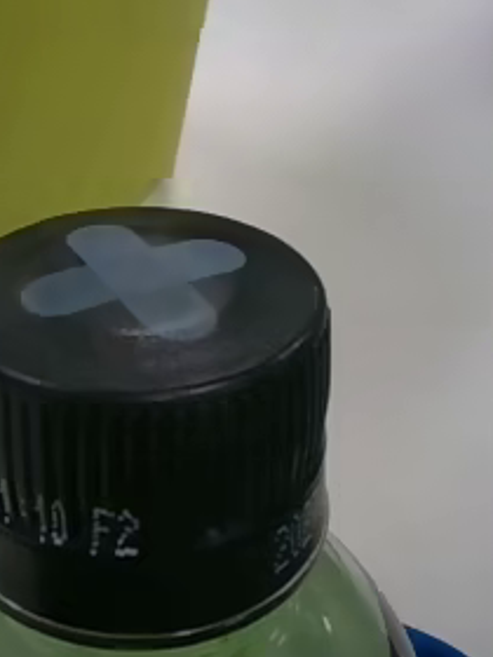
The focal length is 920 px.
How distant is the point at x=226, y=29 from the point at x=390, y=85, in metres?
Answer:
0.127 m
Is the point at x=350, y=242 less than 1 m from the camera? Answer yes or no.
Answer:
yes
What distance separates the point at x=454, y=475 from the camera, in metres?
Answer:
0.412 m
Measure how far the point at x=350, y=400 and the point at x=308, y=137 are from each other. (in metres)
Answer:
0.216 m
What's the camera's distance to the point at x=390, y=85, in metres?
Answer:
0.643 m
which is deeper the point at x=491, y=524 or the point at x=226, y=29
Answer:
the point at x=226, y=29
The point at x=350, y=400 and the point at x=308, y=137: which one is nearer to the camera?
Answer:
the point at x=350, y=400
